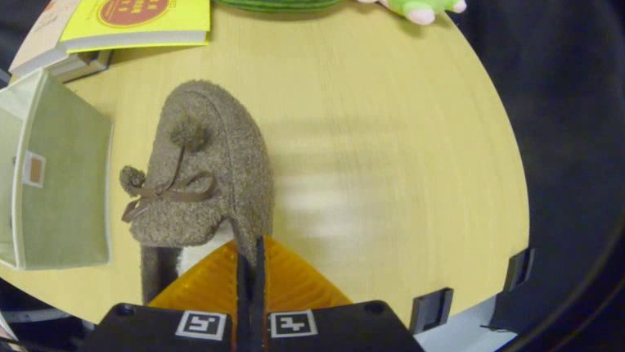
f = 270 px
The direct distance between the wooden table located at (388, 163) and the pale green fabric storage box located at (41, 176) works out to forty-three centimetres.
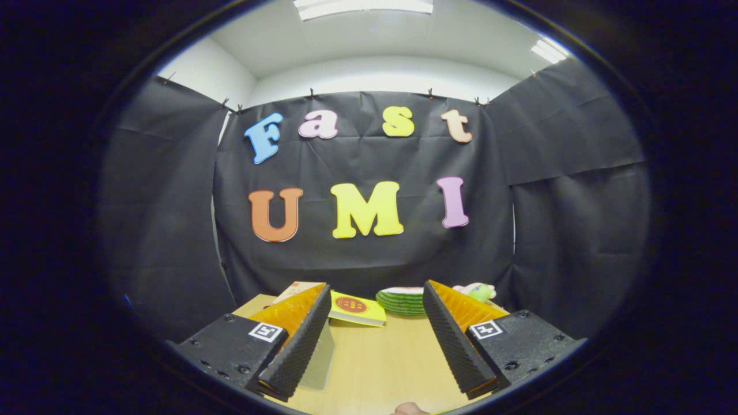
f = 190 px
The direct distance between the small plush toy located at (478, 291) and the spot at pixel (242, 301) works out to one hundred twenty-nine centimetres.
